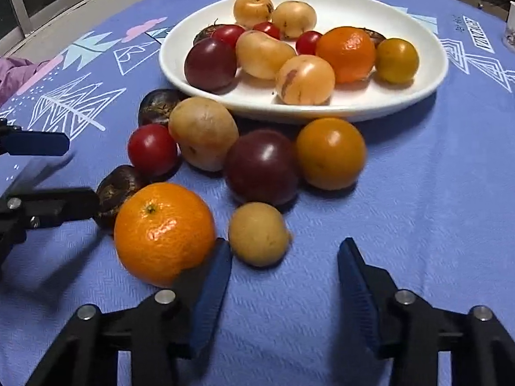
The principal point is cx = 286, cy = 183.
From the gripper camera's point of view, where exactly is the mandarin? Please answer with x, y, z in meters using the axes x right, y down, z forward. [-0.045, 0.021, 0.095]
